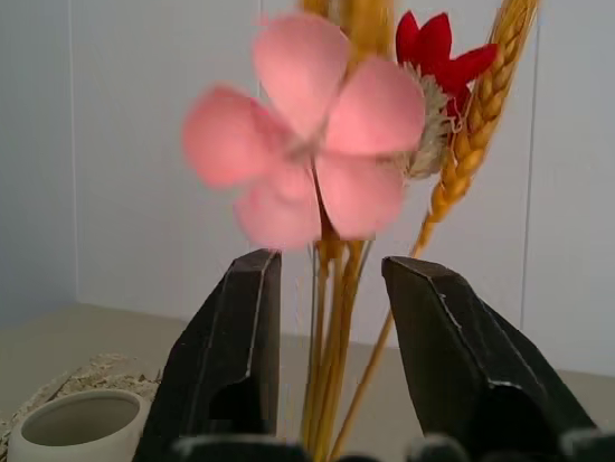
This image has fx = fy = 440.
line length the spot at <281, 186> to the spot at <230, 96> (centimeters) = 2
the spot at <230, 96> depth value (centimeters) = 9
the spot at <599, 169> z distance from camera (centimeters) = 55
the spot at <420, 39> depth from viewpoint (centimeters) = 11
camera proximity the spot at <281, 186> vs the spot at <579, 188> = spot at <281, 186>
range to the spot at <91, 257> (centimeters) = 80
sensor-to-spot at <276, 281> distance (centimeters) = 10
